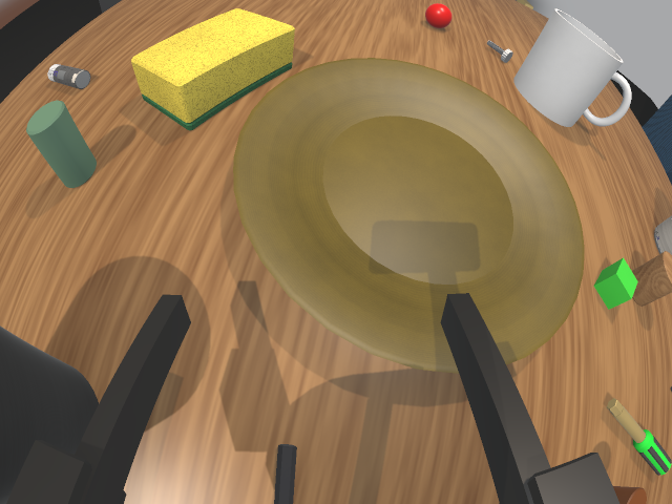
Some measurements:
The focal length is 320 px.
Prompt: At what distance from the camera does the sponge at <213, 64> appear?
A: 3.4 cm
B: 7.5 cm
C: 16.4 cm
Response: C

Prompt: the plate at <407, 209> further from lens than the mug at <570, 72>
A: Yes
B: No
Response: B

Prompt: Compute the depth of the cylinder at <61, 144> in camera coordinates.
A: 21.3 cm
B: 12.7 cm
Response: B

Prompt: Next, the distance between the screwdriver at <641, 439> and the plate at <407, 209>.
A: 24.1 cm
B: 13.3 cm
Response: A

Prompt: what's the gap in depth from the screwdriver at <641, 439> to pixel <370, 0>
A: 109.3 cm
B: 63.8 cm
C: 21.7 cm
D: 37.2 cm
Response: C

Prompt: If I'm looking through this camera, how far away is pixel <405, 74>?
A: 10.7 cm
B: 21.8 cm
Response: B

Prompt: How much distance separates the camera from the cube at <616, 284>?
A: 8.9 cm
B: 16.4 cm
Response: B

